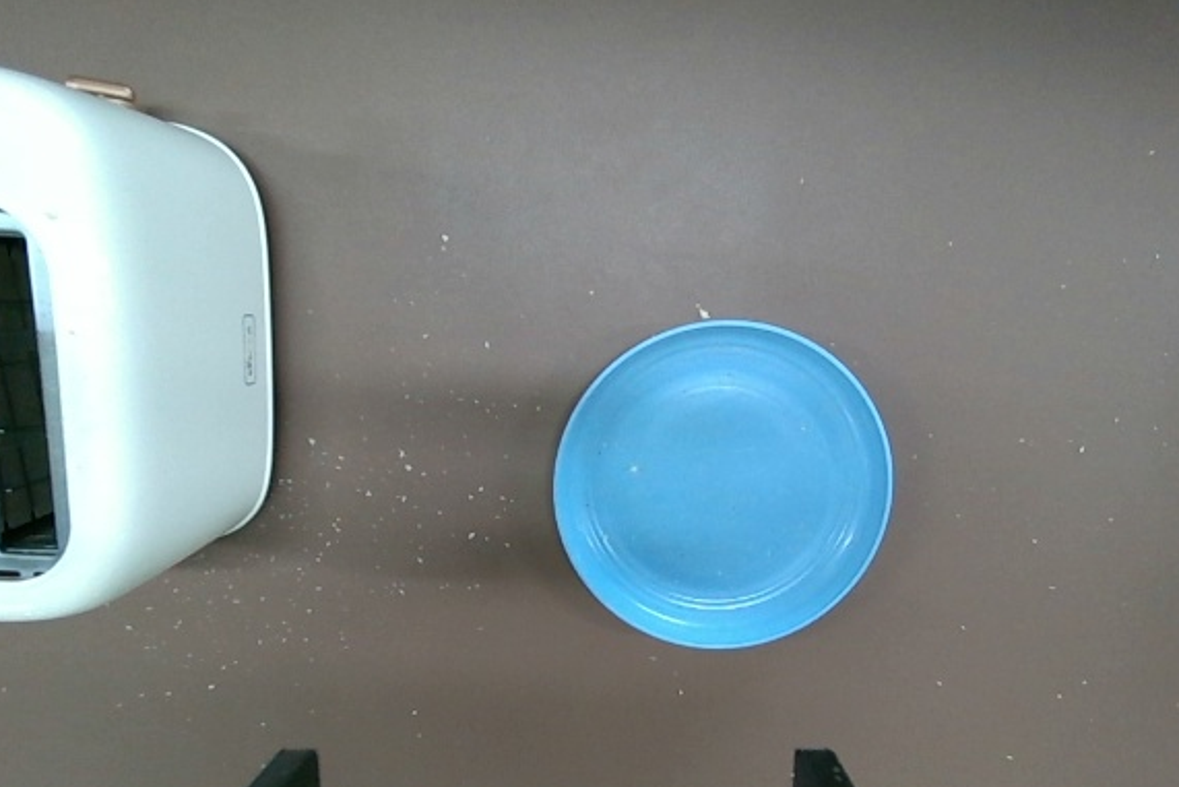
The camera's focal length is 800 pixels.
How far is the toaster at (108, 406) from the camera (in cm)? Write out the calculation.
True span ≈ 21.2 cm
Edges: (108, 98), (108, 600)
Span in the image = 600 - 98 = 502 px
Distance from the camera = focal length * true span / span in the image = 800 * 21.2 / 502 = 33.8 cm
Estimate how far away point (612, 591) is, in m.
0.487
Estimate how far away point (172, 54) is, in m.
0.433
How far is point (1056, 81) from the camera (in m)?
0.448
